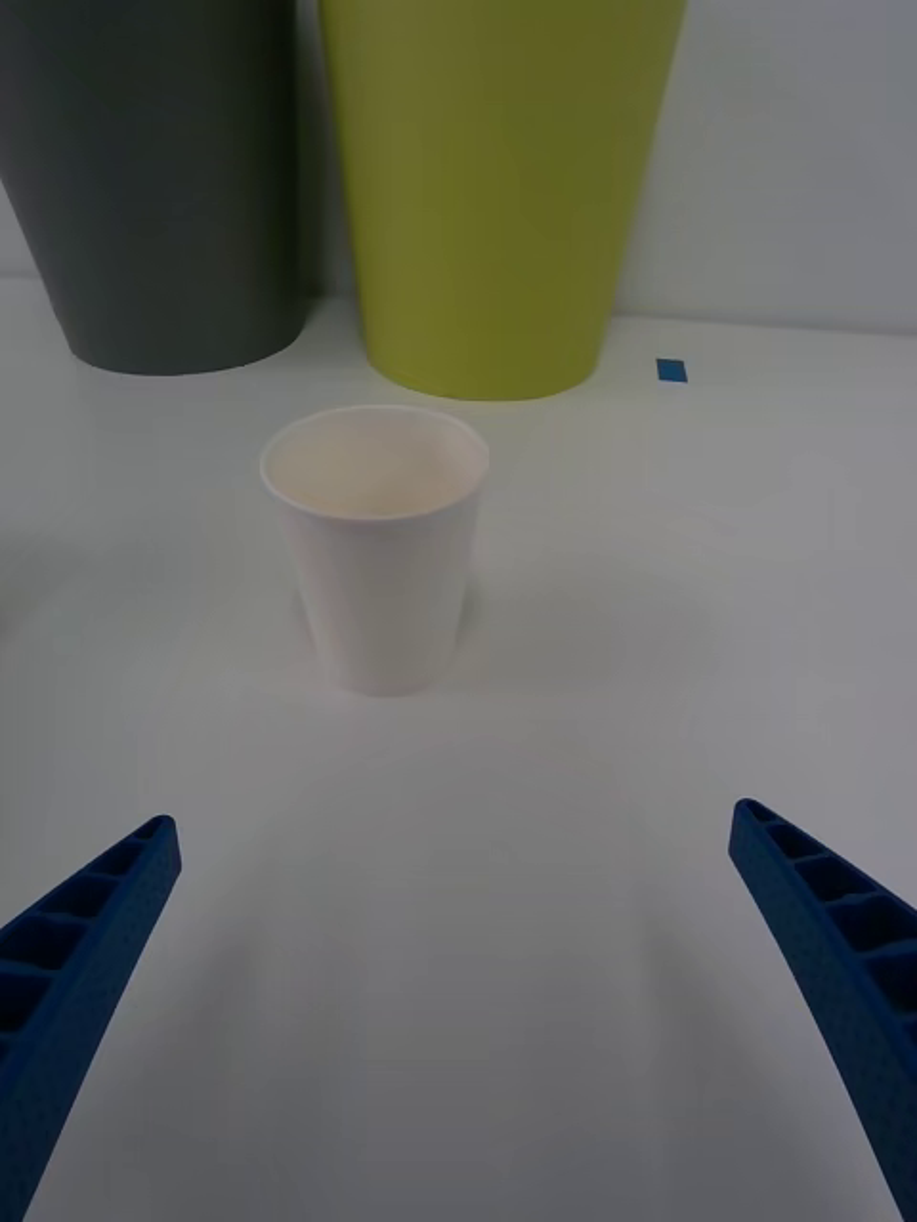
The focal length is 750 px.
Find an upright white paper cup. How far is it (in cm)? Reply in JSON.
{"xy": [375, 545], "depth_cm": 21.2}
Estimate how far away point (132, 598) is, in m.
0.304
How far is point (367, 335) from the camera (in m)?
0.480
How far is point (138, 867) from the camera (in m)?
0.126
